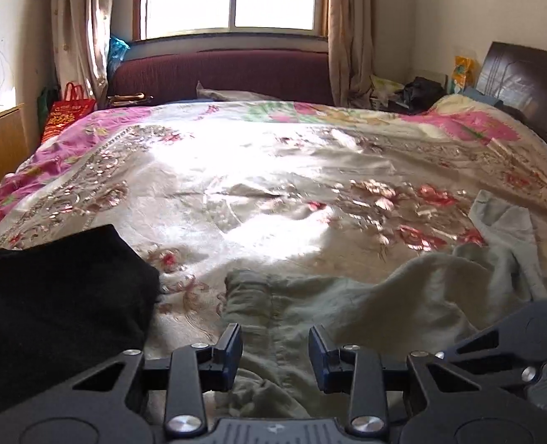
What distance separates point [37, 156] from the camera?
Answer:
Around 0.672 m.
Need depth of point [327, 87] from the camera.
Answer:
The depth is 2.136 m.
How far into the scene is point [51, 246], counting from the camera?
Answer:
Point [51, 246] sits about 0.234 m away.
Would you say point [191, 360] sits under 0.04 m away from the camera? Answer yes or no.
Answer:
No.
